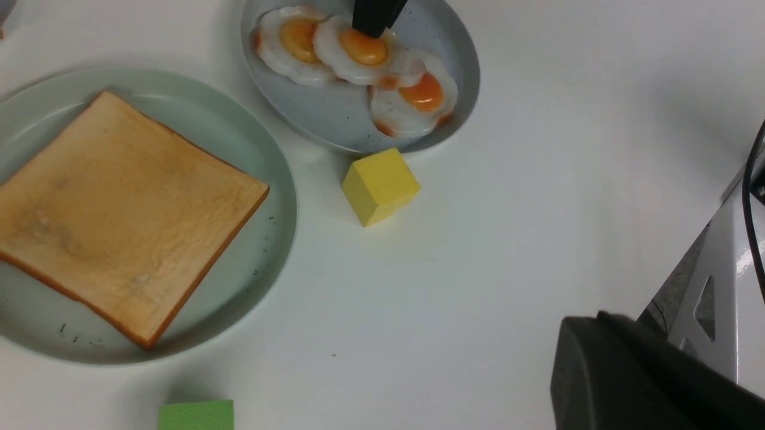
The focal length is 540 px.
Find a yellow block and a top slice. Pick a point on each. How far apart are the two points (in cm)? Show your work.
Yellow block: pixel (381, 186), depth ≈ 34.4 cm
Top slice: pixel (126, 206), depth ≈ 30.7 cm
Gap across the image ≈ 14.5 cm
Depth gap = 34.4 − 30.7 = 3.7 cm
Distance = √(gap across the image² + depth gap²) = √(14.5² + 3.7²) = 15.0 cm
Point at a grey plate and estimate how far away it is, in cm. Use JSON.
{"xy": [325, 111], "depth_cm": 39.2}
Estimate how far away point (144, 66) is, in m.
0.37
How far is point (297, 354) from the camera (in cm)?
32.2
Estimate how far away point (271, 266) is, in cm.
33.0
